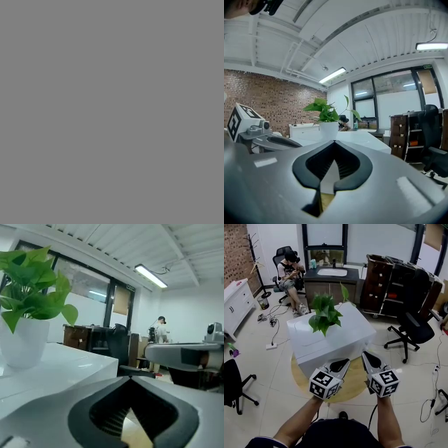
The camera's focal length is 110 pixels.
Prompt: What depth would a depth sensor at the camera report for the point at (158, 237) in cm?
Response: 135cm.

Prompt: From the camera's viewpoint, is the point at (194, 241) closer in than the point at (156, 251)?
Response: Yes.

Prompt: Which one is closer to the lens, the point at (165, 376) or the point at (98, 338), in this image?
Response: The point at (98, 338).

